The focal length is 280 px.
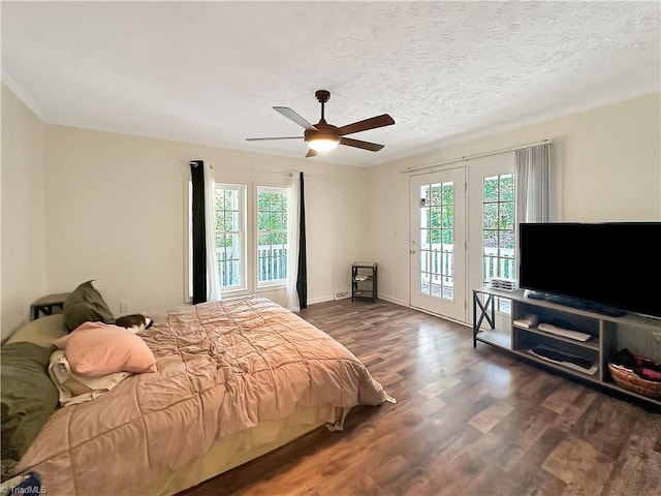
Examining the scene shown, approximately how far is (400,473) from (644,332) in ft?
8.51

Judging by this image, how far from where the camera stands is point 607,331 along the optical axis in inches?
97.1

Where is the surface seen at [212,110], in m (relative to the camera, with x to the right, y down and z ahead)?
(-1.21, -1.41, 2.88)

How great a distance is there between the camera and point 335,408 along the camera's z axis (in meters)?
2.02

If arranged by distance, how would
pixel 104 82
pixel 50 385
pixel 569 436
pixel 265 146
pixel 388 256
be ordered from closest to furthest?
pixel 50 385, pixel 569 436, pixel 104 82, pixel 265 146, pixel 388 256

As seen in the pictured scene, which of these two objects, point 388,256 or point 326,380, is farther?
point 388,256

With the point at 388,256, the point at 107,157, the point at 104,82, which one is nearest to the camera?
the point at 104,82

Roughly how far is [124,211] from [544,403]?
189 inches

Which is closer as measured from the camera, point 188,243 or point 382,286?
point 188,243

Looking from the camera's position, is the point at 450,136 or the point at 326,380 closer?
the point at 326,380

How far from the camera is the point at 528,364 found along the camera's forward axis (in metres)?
2.88

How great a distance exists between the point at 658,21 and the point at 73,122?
16.7ft

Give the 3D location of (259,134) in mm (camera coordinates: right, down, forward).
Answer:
(-933, -1491, 3707)

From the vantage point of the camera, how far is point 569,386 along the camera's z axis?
2488 mm

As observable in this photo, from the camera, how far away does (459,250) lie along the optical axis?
401 cm

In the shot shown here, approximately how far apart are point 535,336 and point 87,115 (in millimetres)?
5403

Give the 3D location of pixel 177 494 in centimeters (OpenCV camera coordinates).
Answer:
(-83, 133, 152)

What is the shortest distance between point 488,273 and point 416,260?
46.5 inches

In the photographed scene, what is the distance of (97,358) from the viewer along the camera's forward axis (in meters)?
1.59

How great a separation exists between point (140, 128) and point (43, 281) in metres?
2.03

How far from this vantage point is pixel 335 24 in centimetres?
166

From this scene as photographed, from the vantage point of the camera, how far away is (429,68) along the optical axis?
218cm

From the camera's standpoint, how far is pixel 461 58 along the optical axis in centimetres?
204
